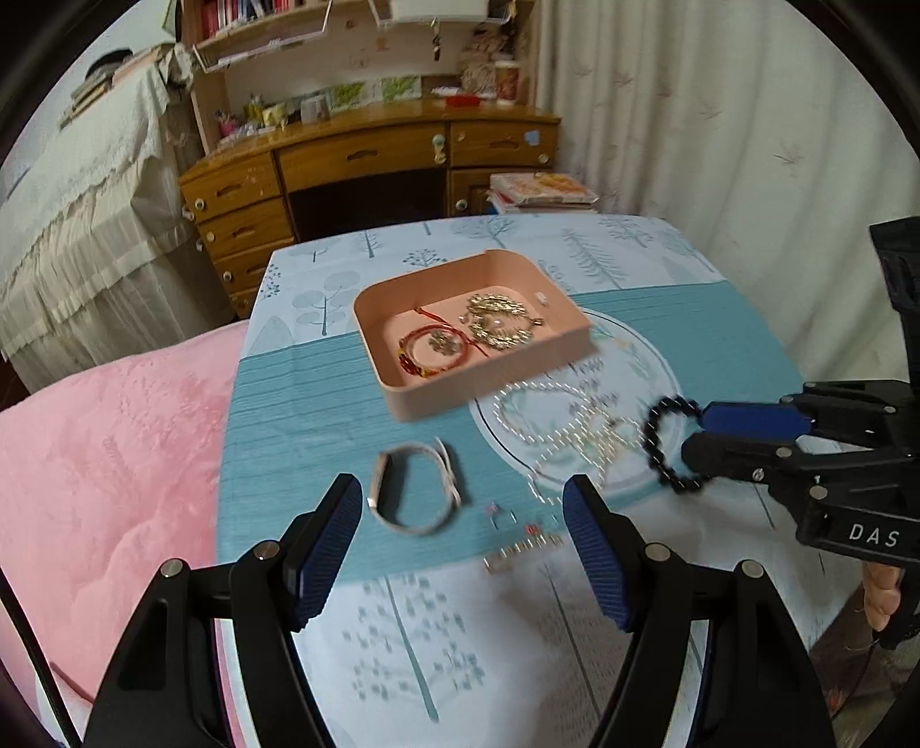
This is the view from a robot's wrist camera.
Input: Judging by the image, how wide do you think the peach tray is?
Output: Maybe 0.181 metres.
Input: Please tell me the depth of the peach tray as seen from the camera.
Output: Estimated at 0.332 metres.
